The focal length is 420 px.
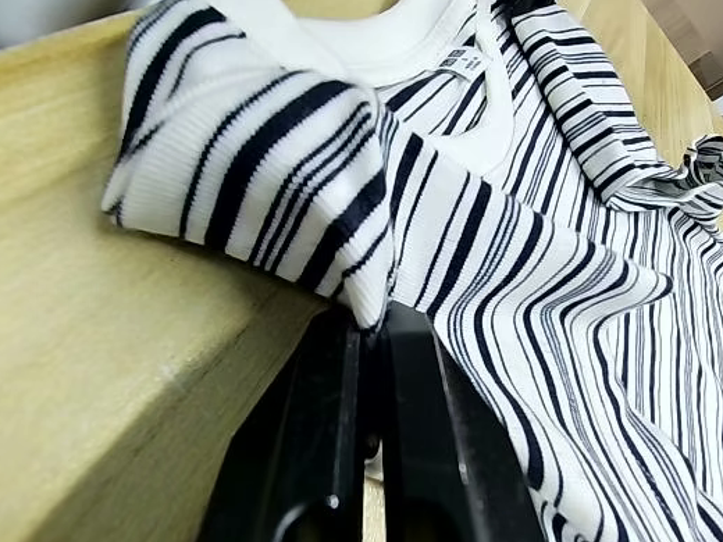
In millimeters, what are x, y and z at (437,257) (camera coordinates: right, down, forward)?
(20, -4, 113)

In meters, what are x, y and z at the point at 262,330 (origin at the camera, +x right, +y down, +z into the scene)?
(-0.021, 0.013, 0.091)

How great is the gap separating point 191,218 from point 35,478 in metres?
0.048

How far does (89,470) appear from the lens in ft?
0.227

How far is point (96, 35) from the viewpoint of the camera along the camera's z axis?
0.086m

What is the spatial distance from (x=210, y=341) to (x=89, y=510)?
3.3 centimetres

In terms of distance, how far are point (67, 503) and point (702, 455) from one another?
206mm

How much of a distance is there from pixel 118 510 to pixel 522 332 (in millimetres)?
105

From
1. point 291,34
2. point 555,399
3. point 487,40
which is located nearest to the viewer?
point 291,34

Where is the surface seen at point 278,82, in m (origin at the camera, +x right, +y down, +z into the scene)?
(-0.014, -0.032, 0.074)

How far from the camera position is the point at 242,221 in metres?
0.076

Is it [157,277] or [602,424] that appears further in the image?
[602,424]

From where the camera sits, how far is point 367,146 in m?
0.078

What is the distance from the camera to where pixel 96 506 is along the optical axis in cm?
6.8

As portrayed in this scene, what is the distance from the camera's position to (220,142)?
0.071m

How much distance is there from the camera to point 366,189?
76 mm

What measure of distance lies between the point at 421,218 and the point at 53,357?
0.282 feet

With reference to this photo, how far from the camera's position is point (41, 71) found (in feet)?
0.259

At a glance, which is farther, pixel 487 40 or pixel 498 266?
pixel 487 40

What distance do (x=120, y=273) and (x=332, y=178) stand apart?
4.4 centimetres

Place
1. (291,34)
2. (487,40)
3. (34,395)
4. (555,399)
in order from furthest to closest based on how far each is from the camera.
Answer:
(487,40)
(555,399)
(291,34)
(34,395)

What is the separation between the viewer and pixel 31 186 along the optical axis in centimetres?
7.8

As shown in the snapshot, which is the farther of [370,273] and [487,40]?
[487,40]
